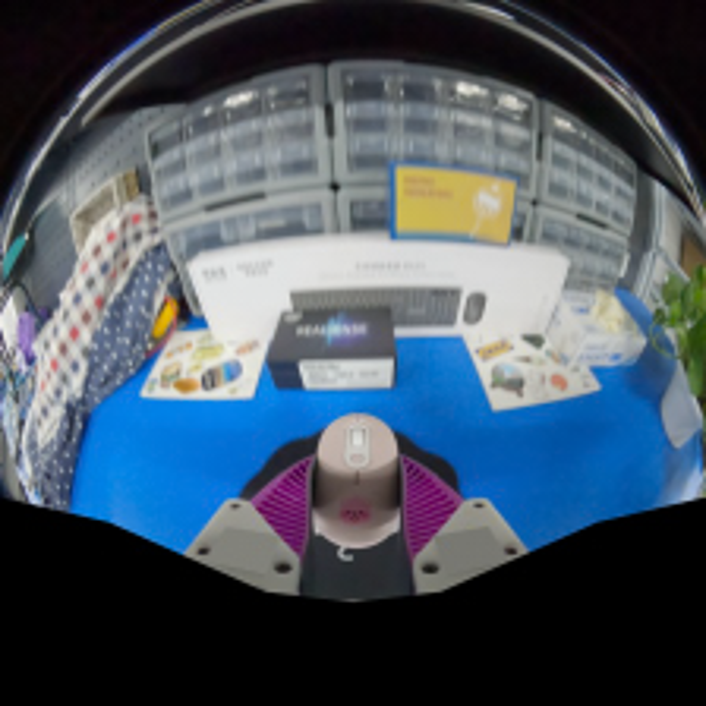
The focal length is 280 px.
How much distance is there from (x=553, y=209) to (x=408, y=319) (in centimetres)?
30.2

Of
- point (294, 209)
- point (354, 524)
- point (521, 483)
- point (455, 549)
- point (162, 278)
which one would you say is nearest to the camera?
point (455, 549)

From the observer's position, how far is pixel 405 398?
31.6 centimetres

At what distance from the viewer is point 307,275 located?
1.088 feet

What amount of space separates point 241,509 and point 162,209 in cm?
44.6

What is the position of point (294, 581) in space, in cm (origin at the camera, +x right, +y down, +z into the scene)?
(-1.6, 6.3, 5.4)

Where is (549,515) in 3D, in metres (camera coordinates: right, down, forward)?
(0.200, 0.167, 0.184)

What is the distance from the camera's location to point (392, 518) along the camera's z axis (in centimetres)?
12.9

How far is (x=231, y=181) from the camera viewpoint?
302 mm

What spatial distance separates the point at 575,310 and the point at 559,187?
195mm

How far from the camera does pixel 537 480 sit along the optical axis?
21.8 centimetres

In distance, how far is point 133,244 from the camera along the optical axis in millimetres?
355

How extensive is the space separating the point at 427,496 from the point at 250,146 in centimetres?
40.9

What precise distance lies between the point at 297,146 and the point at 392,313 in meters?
0.260

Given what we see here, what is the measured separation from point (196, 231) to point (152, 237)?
149mm

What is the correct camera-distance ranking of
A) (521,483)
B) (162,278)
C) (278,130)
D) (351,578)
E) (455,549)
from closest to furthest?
(455,549), (351,578), (521,483), (278,130), (162,278)

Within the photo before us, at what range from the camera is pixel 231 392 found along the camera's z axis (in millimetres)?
335

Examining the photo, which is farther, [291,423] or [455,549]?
[291,423]

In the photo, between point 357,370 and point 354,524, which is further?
point 357,370

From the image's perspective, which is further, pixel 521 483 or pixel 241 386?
pixel 241 386

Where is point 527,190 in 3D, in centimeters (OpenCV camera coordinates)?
(25.0, -23.1, 28.2)

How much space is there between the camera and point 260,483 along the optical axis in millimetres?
244

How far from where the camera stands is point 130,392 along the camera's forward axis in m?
0.338
